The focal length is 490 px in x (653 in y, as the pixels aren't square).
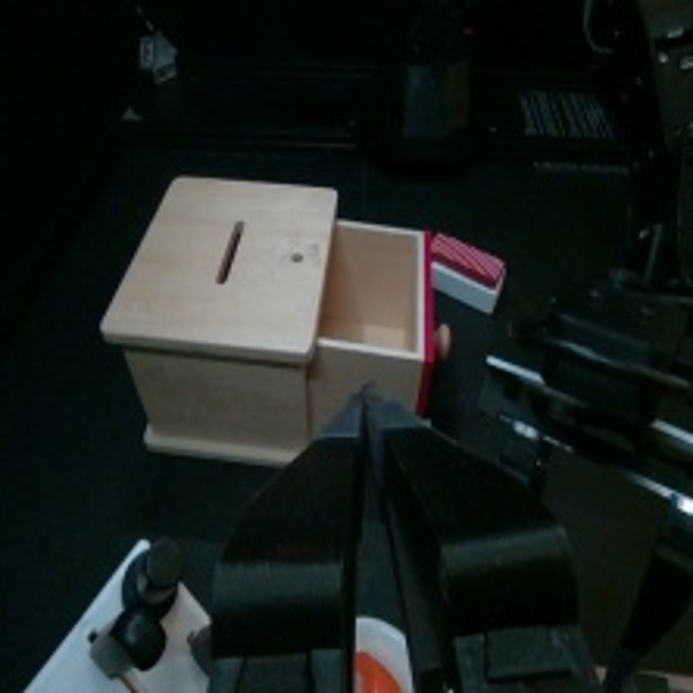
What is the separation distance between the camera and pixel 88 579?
0.361 meters

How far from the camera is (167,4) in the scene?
738 millimetres

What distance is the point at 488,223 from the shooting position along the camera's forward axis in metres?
0.577

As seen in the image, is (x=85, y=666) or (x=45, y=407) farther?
(x=45, y=407)

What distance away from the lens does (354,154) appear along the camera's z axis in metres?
0.653

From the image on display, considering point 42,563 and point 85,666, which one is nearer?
point 85,666

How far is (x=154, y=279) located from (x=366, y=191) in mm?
318

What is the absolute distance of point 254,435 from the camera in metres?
0.399

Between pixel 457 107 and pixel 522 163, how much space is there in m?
0.105

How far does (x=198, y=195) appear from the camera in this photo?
0.413 metres

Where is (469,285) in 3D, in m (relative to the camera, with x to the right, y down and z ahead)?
(0.126, -0.047, 0.498)

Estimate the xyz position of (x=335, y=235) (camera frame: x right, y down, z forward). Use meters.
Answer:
(-0.009, -0.071, 0.420)

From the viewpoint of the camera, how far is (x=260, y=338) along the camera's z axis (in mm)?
334

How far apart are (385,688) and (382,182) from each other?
0.452m

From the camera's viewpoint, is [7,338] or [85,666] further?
[7,338]

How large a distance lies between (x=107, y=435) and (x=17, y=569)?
9.8cm

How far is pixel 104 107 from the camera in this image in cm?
65.9

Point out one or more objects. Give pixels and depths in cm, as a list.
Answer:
- wooden box [245,316]: 34.3 cm
